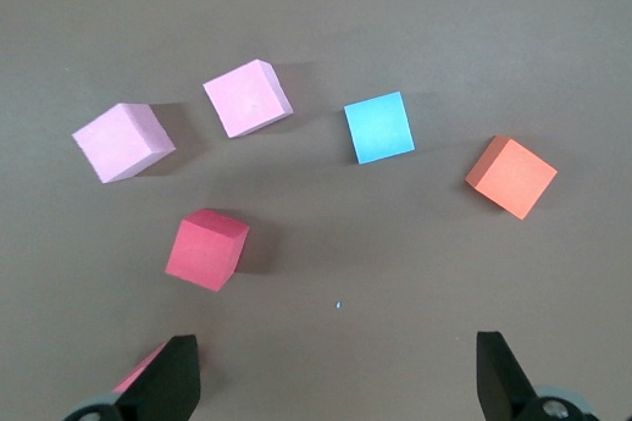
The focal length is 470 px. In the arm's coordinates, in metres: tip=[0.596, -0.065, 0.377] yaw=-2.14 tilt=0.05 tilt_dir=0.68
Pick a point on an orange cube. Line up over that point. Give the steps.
Orange cube: at (511, 177)
Spot straight below the gripper: (372, 188)
Offset right in the picture ≈ 0.142 m
Offset up in the picture ≈ 0.018 m
Picture right, in the arm's axes = (cos(yaw), sin(yaw)) = (cos(-2.14), sin(-2.14)) = (-0.539, -0.842)
Picture up, in the arm's axes = (-sin(yaw), cos(yaw)) = (0.842, -0.539)
Move = offset right * picture right + offset up * picture up = 0.142 * (-0.539, -0.842) + 0.018 * (0.842, -0.539) = (-0.061, -0.129) m
Goal = tip + move = (0.596, -0.065) + (-0.061, -0.129) = (0.535, -0.194) m
Length of the move = sqrt((-0.061)^2 + (-0.129)^2) = 0.143 m
Already lined up (within 0.02 m)? 0.143 >= 0.02, so no
